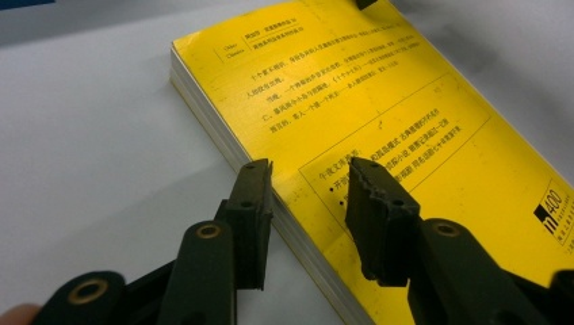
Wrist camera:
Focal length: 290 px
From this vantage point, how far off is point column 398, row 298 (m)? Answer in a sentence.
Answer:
Looking through the camera, point column 398, row 298 is about 0.092 m away.
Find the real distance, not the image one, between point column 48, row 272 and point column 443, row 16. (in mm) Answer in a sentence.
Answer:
The segment joining point column 48, row 272 and point column 443, row 16 has a length of 281 mm.
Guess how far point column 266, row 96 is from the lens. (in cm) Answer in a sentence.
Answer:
Along the camera's viewing axis, point column 266, row 96 is 10.7 cm out.
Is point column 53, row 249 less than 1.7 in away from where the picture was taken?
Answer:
no
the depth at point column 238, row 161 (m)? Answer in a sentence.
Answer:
The camera sees point column 238, row 161 at a depth of 0.112 m.
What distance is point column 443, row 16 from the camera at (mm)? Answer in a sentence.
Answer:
Measured from the camera, point column 443, row 16 is 227 mm away.
